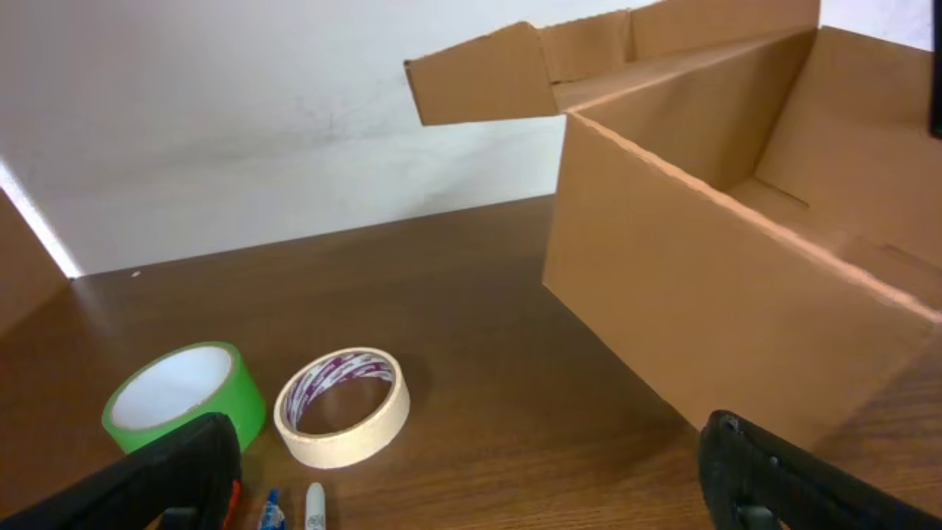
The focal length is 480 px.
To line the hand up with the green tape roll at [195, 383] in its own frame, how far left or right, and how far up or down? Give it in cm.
Move the gripper 21.2cm to the left and 16.7cm down.
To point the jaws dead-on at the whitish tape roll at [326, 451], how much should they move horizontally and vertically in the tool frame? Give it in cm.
Go 9.2cm to the left and 16.3cm down.
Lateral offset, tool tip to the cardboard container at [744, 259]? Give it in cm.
Estimate: 8.4cm to the right.
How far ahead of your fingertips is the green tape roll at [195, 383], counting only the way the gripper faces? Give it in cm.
21.4cm along the approach axis.
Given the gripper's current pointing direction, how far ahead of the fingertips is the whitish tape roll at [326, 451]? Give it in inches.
Still 5.7in.
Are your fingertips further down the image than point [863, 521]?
No.
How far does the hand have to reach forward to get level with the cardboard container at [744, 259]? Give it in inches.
2.4in ahead.
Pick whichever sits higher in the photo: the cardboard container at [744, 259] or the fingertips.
The cardboard container at [744, 259] is higher in the photo.
